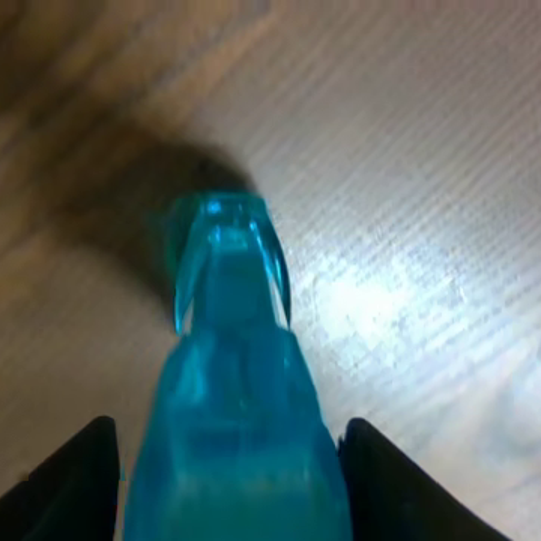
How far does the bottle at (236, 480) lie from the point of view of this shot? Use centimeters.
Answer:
7.3
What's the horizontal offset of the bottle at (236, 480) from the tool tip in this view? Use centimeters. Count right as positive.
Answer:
0.3
